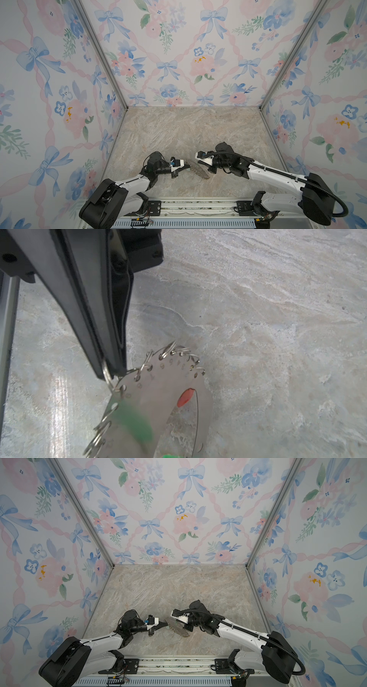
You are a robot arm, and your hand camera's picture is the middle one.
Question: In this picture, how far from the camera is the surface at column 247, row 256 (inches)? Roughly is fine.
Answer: 14 inches

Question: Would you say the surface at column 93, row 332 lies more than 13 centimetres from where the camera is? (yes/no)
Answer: No

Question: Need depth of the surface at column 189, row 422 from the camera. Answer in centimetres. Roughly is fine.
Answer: 22 centimetres

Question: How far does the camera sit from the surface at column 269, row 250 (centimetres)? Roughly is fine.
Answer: 38 centimetres

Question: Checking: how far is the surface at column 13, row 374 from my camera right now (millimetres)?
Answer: 218 millimetres

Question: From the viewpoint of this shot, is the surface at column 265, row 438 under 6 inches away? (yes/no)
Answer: No

